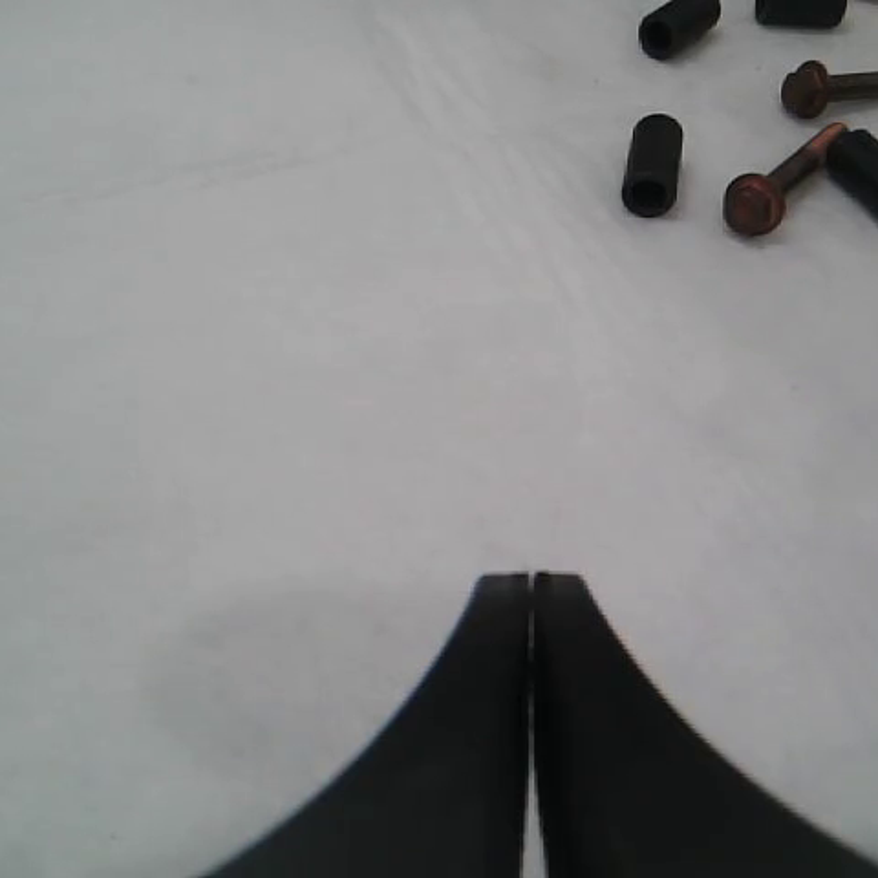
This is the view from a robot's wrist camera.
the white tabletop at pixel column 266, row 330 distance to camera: 0.25 m.
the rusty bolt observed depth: 0.30 m.
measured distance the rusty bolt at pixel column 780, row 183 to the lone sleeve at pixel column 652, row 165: 0.05 m.
